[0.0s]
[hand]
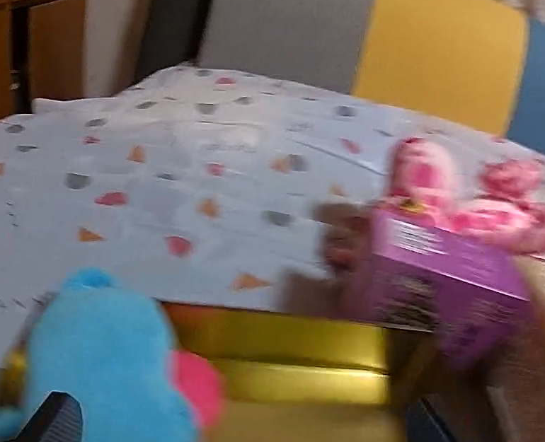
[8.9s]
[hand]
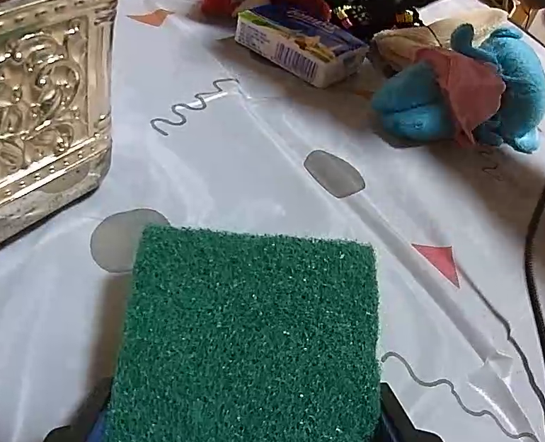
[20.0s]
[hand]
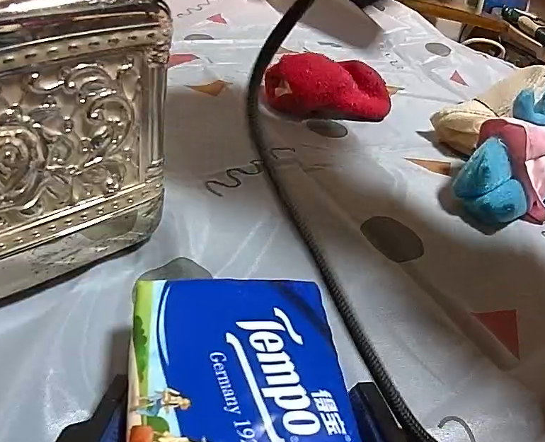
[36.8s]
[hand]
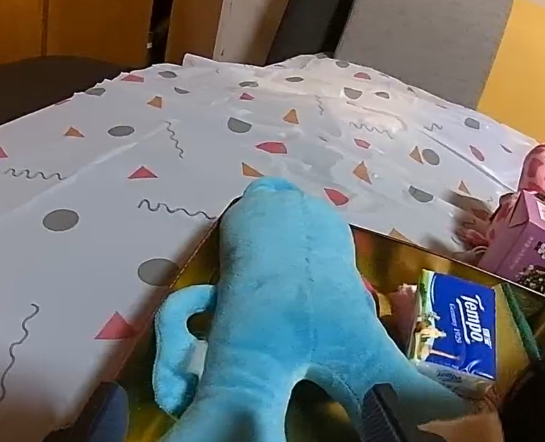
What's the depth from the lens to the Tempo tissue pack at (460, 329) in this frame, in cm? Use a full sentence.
The range from the camera to the Tempo tissue pack at (460, 329) is 22.9 cm.
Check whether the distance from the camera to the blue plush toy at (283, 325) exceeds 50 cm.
no
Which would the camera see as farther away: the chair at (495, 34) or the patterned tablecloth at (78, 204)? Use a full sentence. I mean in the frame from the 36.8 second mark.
Of the chair at (495, 34) and the patterned tablecloth at (78, 204), the camera is farther from the chair.
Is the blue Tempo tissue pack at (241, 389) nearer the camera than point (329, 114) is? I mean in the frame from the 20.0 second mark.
yes
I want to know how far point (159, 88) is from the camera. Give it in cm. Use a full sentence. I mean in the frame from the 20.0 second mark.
The image puts point (159, 88) at a depth of 13.4 cm.
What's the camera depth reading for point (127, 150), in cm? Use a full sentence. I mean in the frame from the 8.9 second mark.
The depth at point (127, 150) is 18.7 cm.
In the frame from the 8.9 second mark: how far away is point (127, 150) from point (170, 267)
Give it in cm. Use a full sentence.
The distance from point (170, 267) to point (127, 150) is 9.4 cm.
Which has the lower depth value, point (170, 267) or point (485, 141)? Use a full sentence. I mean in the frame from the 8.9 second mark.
Of point (170, 267) and point (485, 141), nearest the camera position is point (170, 267).
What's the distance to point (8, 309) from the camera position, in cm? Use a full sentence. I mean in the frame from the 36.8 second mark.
Judging by eye, point (8, 309) is 24.5 cm from the camera.
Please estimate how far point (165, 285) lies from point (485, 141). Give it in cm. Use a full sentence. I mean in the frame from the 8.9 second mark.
The distance from point (165, 285) to point (485, 141) is 24.8 cm.
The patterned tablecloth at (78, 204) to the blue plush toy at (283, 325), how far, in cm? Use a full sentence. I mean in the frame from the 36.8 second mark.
The distance of the patterned tablecloth at (78, 204) from the blue plush toy at (283, 325) is about 24.5 cm.
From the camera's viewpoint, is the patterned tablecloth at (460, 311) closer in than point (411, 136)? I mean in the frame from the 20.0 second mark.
yes
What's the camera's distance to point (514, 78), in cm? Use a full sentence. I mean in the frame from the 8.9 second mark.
The depth of point (514, 78) is 25.2 cm.
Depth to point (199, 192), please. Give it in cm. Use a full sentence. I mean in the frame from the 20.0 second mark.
Point (199, 192) has a depth from the camera of 20.2 cm.
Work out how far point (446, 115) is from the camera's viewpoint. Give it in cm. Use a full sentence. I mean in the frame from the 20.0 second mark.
The estimated depth of point (446, 115) from the camera is 29.1 cm.
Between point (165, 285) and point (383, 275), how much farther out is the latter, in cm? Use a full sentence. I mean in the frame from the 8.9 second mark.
Seen from the camera, point (383, 275) lies further off than point (165, 285) by about 6.3 cm.
